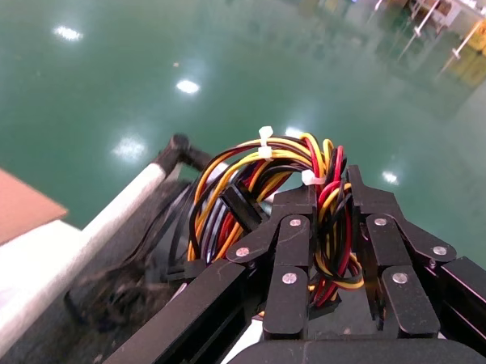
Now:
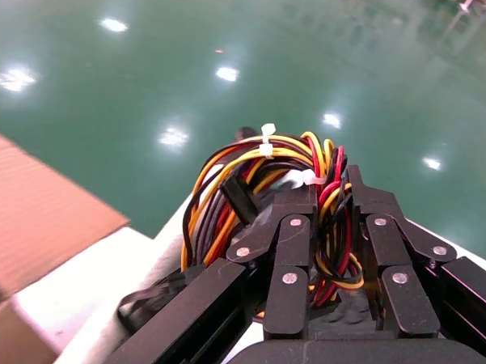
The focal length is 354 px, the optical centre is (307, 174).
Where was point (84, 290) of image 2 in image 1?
[23, 270]
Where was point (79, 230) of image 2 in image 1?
[21, 219]
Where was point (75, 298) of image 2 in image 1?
[14, 276]
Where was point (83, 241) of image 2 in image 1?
[24, 228]
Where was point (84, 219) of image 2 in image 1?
[27, 210]
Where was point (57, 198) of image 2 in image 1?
[1, 191]
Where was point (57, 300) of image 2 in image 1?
out of view
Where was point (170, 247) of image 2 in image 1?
[106, 233]
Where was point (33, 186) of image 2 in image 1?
out of view
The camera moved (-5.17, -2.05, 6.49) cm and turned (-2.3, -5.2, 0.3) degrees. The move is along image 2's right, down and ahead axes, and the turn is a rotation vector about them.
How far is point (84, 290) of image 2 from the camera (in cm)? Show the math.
Same point in image 1: (23, 270)
Lens distortion: small
Without the rotation = (23, 270) rotated by (2.3, 5.2, -0.3) degrees = (75, 251)
Shift in y = 251 − 290 = -39 px
Pixels from centre = 251 − 174 = 77 px
Depth = (focal length × move down − pixels from centre × move ahead) / shift = (354 × (-2.05) − 77 × 6.49) / (-39) = (-725.7 − 499.73) / (-39) = -1225.43 / (-39) = 31.4 cm
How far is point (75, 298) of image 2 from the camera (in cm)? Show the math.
Same point in image 1: (14, 276)
Lens distortion: small
Without the rotation = (14, 276) rotated by (2.3, 5.2, -0.3) degrees = (68, 256)
Shift in y = 256 − 298 = -42 px
Pixels from centre = 256 − 174 = 82 px
Depth = (focal length × move down − pixels from centre × move ahead) / shift = (354 × (-2.05) − 82 × 6.49) / (-42) = (-725.7 − 532.18) / (-42) = -1257.88 / (-42) = 29.9 cm
